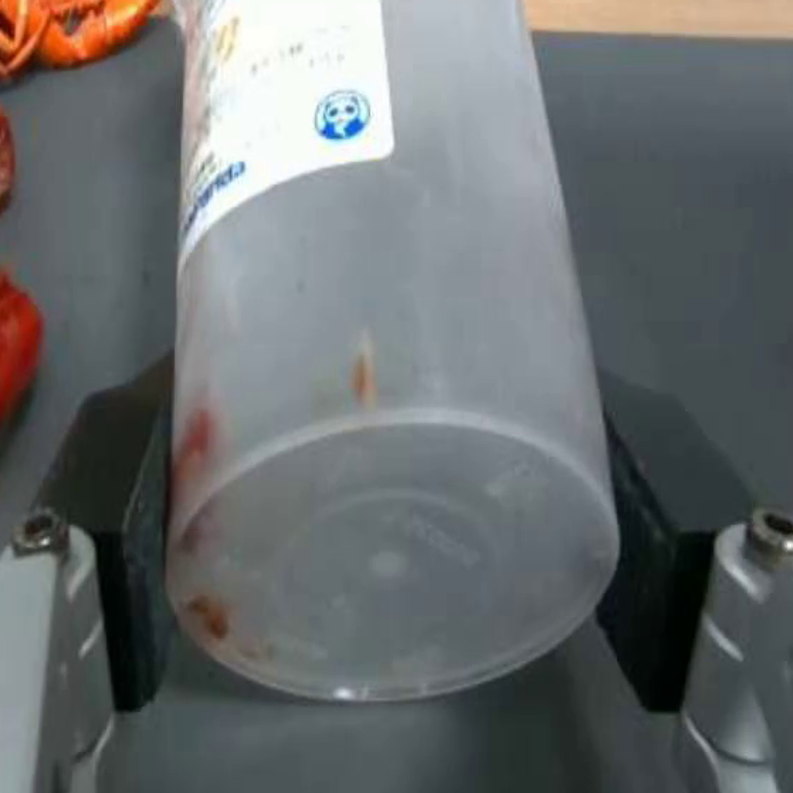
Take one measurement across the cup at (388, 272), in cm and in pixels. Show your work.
Actual span ≈ 5.9 cm
Endpoints: (178, 272), (576, 272)
Apparent span = 576 − 178 = 398 px
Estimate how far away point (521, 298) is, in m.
0.090
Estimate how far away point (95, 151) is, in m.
0.205
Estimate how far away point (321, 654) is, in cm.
10.5
